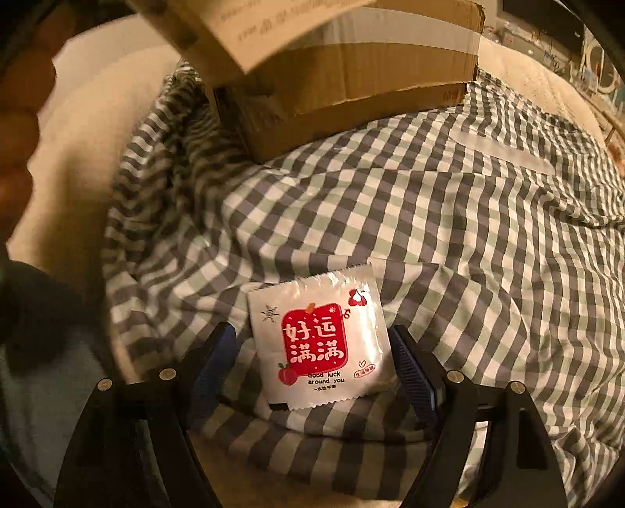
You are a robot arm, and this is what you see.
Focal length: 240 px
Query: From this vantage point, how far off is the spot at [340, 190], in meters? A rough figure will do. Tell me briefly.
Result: The distance from the camera to the spot at [340, 190] is 0.15 m.
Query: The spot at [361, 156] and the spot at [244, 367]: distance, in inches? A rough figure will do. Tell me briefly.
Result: A string stretched from the spot at [361, 156] to the spot at [244, 367] would measure 7 in.
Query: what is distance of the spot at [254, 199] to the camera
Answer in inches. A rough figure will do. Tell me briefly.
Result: The spot at [254, 199] sits 6 in from the camera.
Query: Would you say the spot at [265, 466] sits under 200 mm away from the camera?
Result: Yes.
